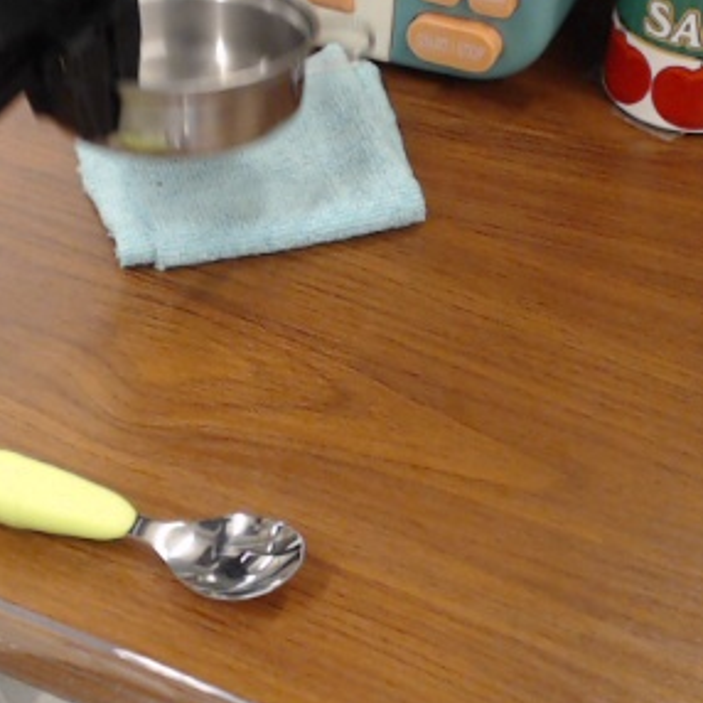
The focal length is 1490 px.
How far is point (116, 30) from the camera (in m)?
0.462
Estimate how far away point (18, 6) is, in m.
0.424
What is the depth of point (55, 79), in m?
0.450
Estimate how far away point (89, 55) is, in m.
0.447
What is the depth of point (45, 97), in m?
0.479
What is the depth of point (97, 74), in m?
0.457
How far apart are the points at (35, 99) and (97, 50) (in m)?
0.039
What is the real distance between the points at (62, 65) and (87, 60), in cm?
0.9
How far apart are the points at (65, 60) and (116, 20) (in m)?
0.028
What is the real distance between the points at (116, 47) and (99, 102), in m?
0.018
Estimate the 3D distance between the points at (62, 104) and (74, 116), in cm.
1.5
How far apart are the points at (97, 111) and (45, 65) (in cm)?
2.8
